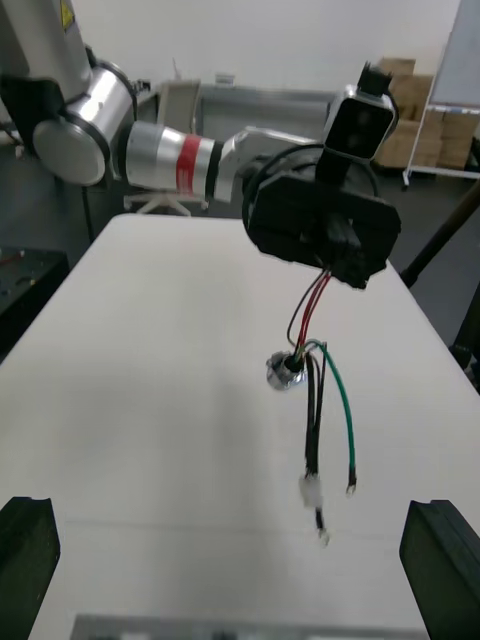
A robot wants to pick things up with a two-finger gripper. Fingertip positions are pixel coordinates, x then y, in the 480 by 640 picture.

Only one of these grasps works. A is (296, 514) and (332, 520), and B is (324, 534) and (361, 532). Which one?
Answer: A

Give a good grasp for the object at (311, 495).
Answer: [[297, 511], [331, 507]]

